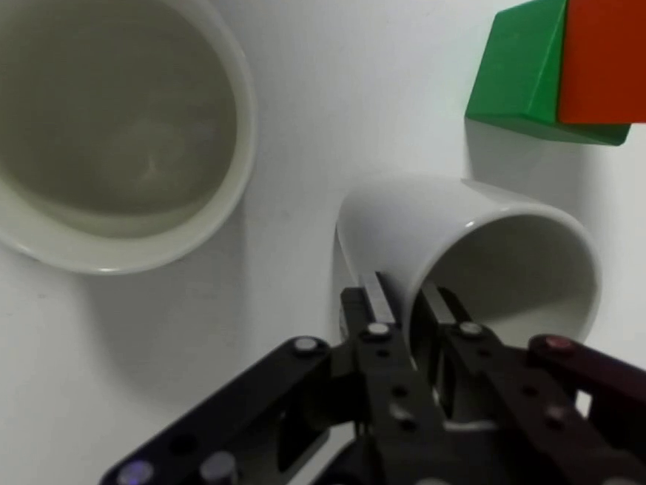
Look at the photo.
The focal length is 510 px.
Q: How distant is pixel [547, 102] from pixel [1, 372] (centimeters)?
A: Approx. 27.2 cm
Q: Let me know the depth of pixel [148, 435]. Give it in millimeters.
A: Approx. 259 mm
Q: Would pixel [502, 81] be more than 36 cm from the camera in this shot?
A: No
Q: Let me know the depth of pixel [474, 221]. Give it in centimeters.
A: Approx. 15.4 cm
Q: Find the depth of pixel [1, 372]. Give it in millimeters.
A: Approx. 235 mm
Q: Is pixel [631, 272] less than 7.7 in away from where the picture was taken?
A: No
